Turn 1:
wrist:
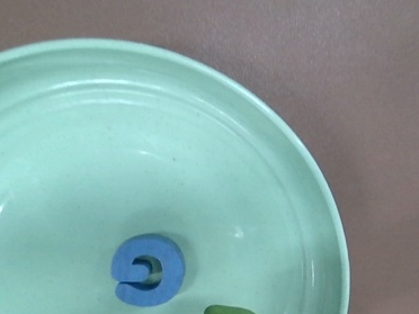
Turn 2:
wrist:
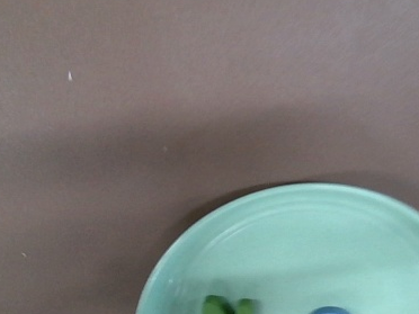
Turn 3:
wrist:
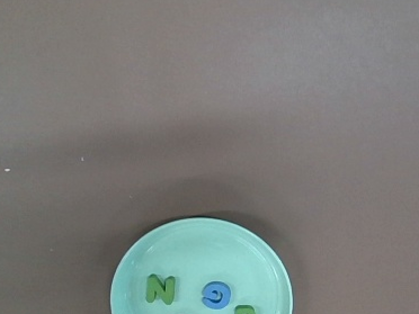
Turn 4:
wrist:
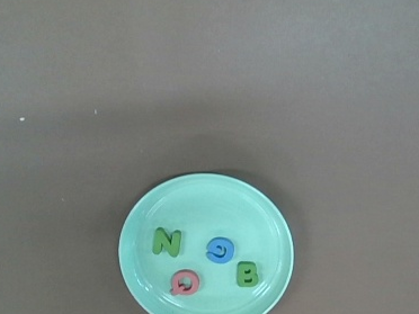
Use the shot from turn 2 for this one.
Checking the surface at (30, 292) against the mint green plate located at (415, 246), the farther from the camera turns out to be the surface at (30, 292).
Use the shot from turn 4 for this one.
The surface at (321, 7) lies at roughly 45.0 cm from the camera.
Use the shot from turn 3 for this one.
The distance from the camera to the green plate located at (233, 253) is 47.4 cm.
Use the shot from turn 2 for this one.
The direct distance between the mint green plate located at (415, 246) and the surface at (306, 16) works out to 13.7 cm.
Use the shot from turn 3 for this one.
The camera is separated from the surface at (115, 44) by 46.0 cm.
